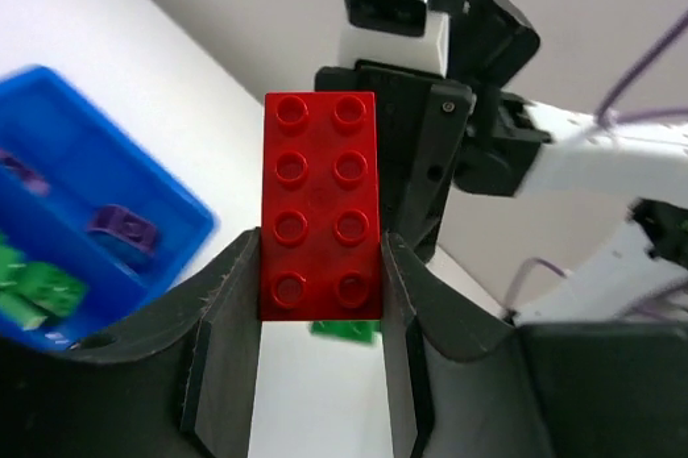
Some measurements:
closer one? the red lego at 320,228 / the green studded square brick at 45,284 That's the red lego.
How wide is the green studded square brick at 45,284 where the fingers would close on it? I'd put it at 3.0 centimeters.
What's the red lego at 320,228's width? About 3.1 centimeters.
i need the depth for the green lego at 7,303 About 34.5 centimeters from the camera.
